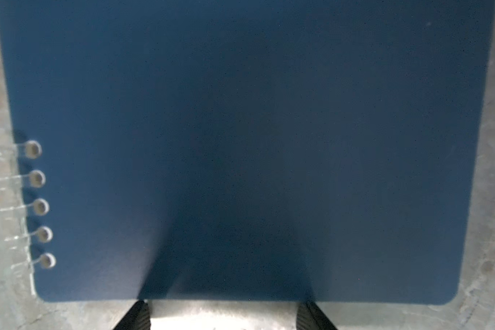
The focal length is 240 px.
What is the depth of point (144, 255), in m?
0.10
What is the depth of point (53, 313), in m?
0.10
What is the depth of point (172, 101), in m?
0.09
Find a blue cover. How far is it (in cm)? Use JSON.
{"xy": [248, 107], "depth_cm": 8.5}
